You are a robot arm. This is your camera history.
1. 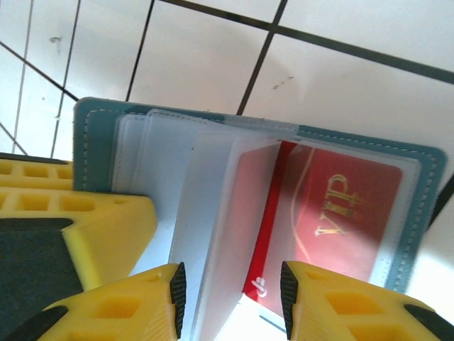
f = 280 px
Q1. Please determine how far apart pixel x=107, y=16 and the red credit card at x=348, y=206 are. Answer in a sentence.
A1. Pixel x=107, y=16 and the red credit card at x=348, y=206 are 23.0 cm apart.

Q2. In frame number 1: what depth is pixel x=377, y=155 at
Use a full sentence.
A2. The distance between the camera and pixel x=377, y=155 comes out to 11.7 cm.

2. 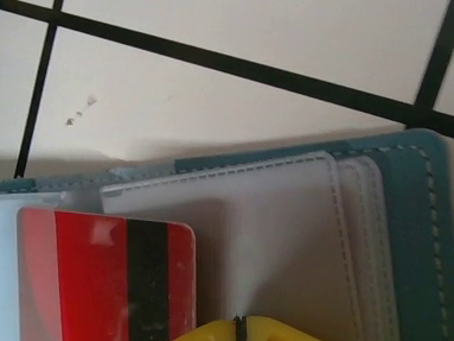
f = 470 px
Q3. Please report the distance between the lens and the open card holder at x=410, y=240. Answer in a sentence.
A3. In this image, the depth of the open card holder at x=410, y=240 is roughly 8.7 cm.

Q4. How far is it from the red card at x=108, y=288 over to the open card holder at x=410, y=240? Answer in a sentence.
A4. The vector from the red card at x=108, y=288 to the open card holder at x=410, y=240 has a length of 6.3 cm.

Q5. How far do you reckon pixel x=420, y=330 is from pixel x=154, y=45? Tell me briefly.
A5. The straight-line distance between pixel x=420, y=330 and pixel x=154, y=45 is 8.6 cm.

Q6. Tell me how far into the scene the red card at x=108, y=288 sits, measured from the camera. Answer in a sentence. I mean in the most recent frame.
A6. The distance between the lens and the red card at x=108, y=288 is 10.2 cm.

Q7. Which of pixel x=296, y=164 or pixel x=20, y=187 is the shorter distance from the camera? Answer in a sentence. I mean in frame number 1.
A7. Between pixel x=20, y=187 and pixel x=296, y=164, the nearer to the camera turns out to be pixel x=20, y=187.

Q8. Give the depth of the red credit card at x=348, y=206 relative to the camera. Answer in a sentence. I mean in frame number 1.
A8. The red credit card at x=348, y=206 has a depth from the camera of 12.3 cm.

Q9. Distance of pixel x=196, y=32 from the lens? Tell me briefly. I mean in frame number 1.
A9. The scene depth at pixel x=196, y=32 is 17.2 cm.

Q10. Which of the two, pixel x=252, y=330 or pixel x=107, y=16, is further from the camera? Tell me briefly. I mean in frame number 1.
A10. For pixel x=252, y=330 versus pixel x=107, y=16, the deeper object is pixel x=107, y=16.

